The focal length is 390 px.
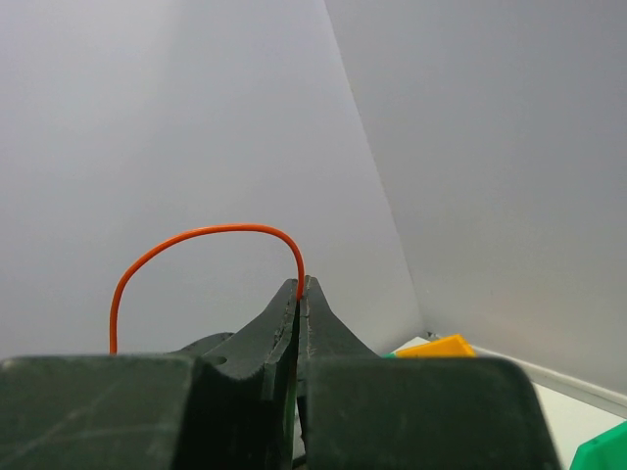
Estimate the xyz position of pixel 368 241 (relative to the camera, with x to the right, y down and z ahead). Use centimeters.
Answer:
(11.6, 0.8, 84.1)

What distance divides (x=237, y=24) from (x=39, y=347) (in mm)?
636

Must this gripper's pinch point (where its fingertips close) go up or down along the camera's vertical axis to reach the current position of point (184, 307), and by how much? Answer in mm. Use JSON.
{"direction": "down", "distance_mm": 104}

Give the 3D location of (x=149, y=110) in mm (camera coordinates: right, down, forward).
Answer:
(-278, -214, 644)

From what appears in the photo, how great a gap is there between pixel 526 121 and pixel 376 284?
446mm

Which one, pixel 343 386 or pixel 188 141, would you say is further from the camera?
pixel 188 141

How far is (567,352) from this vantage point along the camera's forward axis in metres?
0.606

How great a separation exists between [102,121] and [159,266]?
0.251 m

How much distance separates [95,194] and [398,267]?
615mm

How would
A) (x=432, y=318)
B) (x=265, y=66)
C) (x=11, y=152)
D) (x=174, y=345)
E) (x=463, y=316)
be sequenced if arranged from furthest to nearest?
(x=432, y=318), (x=463, y=316), (x=265, y=66), (x=174, y=345), (x=11, y=152)

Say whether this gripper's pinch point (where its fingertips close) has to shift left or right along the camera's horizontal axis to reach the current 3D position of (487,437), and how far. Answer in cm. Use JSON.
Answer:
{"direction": "right", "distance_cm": 1.9}

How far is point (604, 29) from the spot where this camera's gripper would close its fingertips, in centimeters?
48.6

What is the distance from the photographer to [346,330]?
0.093m

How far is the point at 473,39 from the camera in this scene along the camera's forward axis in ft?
1.795

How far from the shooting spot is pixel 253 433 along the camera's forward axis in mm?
56

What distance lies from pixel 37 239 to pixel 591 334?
0.839 m

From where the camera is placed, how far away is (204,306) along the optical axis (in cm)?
69.5

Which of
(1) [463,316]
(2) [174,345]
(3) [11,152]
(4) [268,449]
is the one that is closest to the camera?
(4) [268,449]

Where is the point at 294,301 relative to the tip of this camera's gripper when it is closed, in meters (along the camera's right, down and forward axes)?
(-0.001, 0.000, -0.033)

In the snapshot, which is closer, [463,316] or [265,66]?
[265,66]

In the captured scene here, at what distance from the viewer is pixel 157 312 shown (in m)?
0.662

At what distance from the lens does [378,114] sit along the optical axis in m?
0.778

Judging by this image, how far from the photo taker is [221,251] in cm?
70.5

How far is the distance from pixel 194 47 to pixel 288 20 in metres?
0.197

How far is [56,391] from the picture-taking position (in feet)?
0.106

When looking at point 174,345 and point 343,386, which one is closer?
point 343,386

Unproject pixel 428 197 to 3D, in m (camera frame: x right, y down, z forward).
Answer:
(0.219, -0.079, 0.748)
